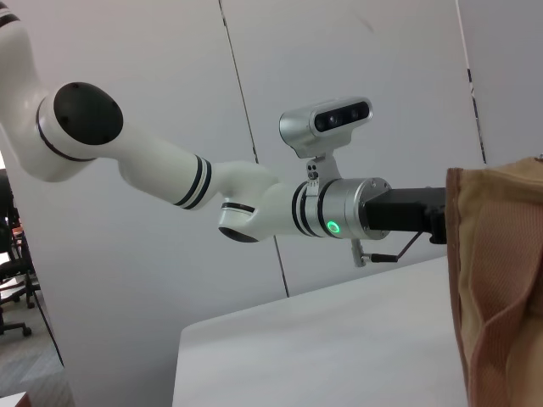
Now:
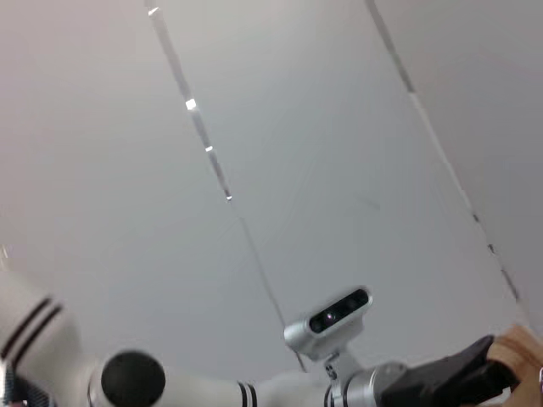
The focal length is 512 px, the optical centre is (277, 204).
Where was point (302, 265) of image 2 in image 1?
[279, 76]
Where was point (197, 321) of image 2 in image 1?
[160, 112]
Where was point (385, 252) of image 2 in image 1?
[367, 78]
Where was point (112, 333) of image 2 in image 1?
hidden
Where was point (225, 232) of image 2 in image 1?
[202, 22]
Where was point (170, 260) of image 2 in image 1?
[138, 41]
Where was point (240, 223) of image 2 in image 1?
[220, 15]
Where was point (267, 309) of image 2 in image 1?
[235, 114]
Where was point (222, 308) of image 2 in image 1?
[188, 104]
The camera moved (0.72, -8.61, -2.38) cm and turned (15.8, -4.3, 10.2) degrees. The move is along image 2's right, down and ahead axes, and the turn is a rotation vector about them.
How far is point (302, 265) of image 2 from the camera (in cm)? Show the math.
Match in image 1: (279, 76)
Lens distortion: small
Corrected for the turn = (279, 76) rotated by (-15.8, 4.3, -10.2) degrees = (307, 217)
Disparity in y = 217 − 265 = -48 px
Pixels from centre = 217 − 204 = 13 px
Depth = (focal length × move down − pixels from centre × move ahead) ÷ disparity = (512 × (-8.61) − 13 × (-2.38)) ÷ (-48) = (-4408.32 − (-30.94)) ÷ (-48) = -4377.38 ÷ (-48) = 91.2 cm
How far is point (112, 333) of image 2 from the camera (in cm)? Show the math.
Match in image 1: hidden, so can't triangulate
Depth ≈ 87.7 cm
